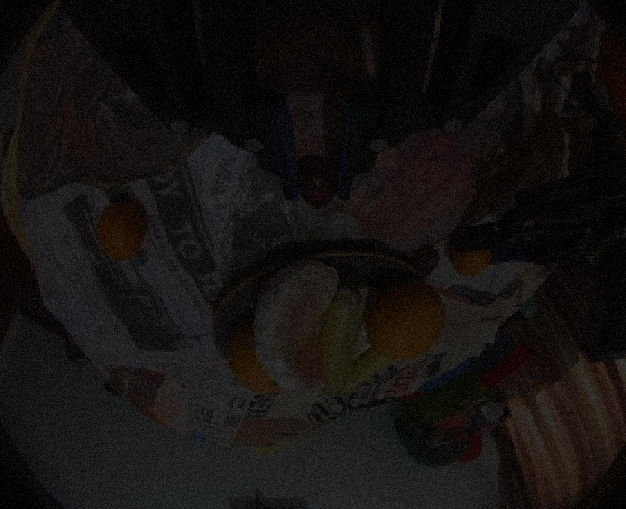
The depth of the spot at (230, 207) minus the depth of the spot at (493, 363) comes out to -66.0 centimeters.
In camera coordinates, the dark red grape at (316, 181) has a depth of 11.2 centimeters.
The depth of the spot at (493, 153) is 12.6 centimeters.
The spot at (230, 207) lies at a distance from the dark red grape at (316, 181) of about 5.1 centimeters.
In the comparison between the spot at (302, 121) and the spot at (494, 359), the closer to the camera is the spot at (302, 121).
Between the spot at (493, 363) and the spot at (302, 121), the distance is 118.4 centimeters.
